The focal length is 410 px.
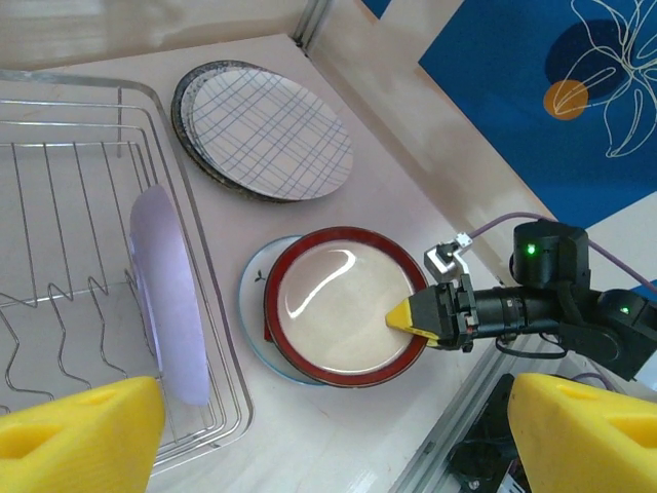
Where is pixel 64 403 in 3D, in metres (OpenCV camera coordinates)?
(-0.052, 0.031, 0.078)

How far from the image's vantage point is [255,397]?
0.459 meters

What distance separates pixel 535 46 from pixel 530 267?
15.45 inches

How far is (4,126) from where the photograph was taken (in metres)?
0.463

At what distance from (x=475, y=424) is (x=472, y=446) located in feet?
0.109

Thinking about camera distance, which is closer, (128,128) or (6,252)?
(6,252)

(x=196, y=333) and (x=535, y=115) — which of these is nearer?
(x=196, y=333)

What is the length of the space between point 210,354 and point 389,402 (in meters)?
0.241

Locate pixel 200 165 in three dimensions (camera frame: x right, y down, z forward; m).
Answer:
(-0.174, -0.108, 0.545)

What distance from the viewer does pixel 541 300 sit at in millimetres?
434

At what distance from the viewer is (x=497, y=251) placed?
805 mm

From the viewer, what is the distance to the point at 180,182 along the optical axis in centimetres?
54.0

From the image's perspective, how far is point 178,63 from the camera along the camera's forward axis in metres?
0.648

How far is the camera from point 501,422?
542mm

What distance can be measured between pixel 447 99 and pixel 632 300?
1.585ft

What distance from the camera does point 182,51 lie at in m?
0.664

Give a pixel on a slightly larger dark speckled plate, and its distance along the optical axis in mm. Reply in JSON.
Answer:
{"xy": [185, 113], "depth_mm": 564}
